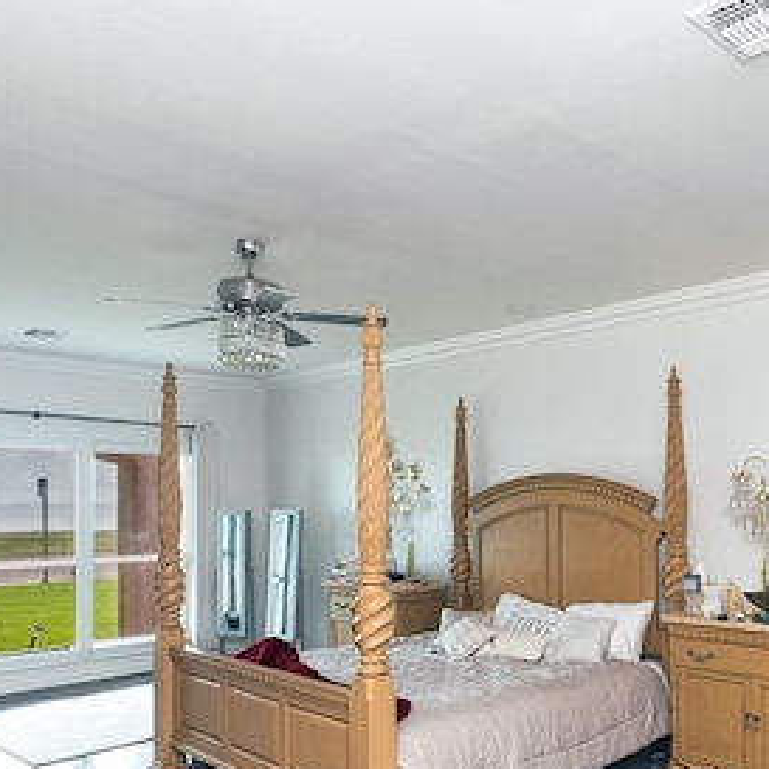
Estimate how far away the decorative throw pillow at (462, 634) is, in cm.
527.0
